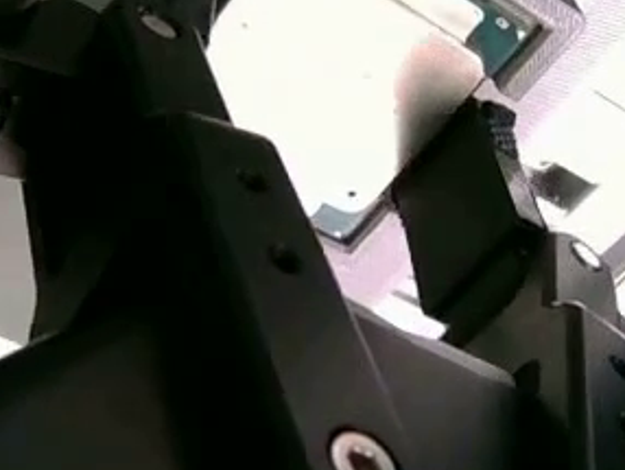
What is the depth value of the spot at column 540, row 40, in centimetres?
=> 14.3 centimetres.
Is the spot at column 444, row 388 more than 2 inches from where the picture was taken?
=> Yes.
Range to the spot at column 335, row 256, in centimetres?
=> 17.2 centimetres.
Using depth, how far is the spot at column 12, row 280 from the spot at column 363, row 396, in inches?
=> 5.4 inches.
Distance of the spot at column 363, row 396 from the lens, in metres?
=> 0.076 metres.
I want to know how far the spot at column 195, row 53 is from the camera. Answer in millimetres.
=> 113 millimetres.
